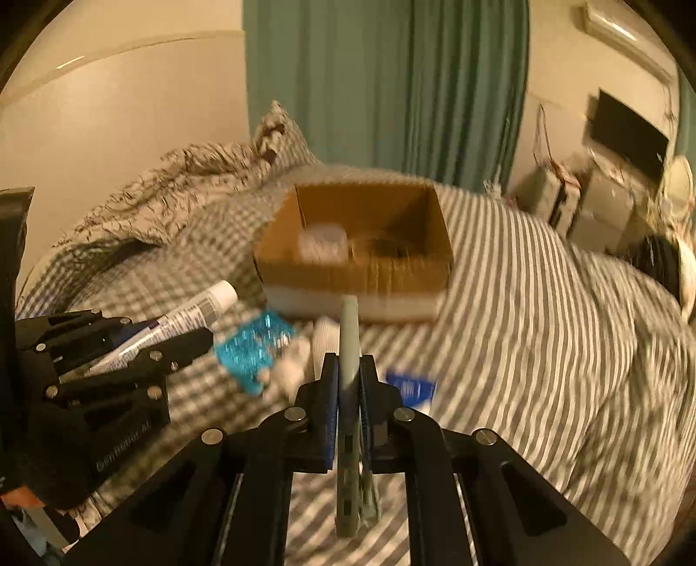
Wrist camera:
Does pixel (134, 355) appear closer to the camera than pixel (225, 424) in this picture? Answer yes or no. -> yes
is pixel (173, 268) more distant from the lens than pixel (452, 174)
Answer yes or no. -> no
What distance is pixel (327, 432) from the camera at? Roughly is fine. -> approximately 7 cm
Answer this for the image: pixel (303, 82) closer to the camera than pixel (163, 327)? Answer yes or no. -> no
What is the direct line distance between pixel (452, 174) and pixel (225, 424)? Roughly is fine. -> approximately 235 cm
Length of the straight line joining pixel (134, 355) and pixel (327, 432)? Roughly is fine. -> approximately 12 cm
